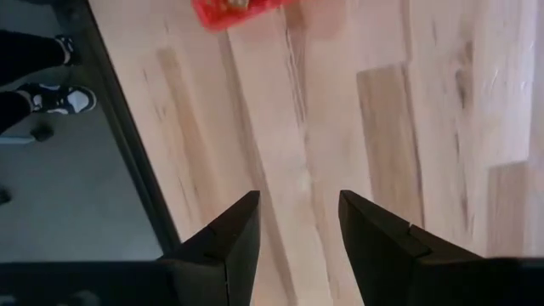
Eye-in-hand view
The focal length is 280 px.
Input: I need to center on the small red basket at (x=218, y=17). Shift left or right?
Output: left
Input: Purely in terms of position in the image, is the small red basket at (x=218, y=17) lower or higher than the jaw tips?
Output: higher
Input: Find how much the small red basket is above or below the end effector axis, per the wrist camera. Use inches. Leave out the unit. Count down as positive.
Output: -3
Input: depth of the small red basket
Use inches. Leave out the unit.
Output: 6
